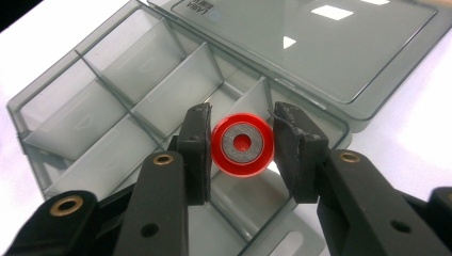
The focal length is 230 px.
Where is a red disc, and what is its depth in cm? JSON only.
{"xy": [243, 162], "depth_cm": 9.3}
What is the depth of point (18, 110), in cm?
17.2
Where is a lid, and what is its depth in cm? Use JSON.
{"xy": [328, 43], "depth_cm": 17.0}
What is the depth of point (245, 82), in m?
0.17
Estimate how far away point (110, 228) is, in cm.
6.3
